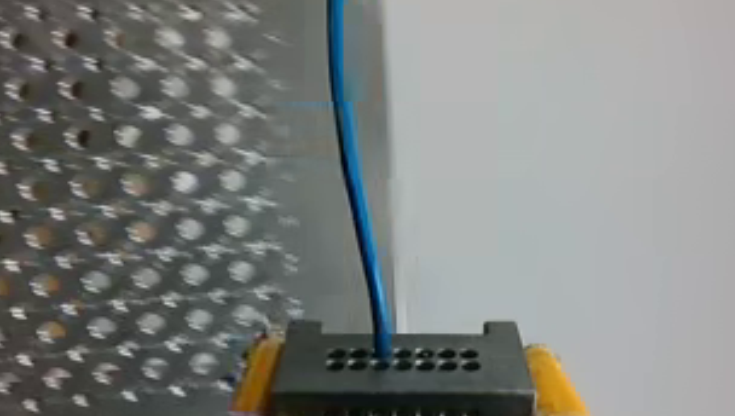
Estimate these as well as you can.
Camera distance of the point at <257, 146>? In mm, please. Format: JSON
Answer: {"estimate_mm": 324}
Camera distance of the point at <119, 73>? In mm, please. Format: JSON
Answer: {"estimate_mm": 311}
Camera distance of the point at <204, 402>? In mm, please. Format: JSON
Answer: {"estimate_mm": 325}
